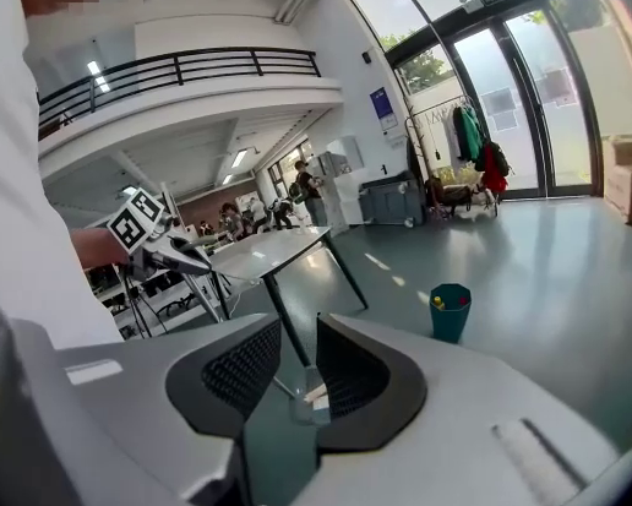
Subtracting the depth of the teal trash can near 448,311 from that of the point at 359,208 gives two hundred forty-nine centimetres.
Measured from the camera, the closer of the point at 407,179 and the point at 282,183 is the point at 407,179.
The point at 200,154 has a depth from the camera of three hundred sixteen centimetres.
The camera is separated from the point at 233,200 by four hundred twenty-nine centimetres.
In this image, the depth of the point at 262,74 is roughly two hundred three centimetres.
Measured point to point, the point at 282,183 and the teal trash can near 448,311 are four hundred twenty-six centimetres apart.
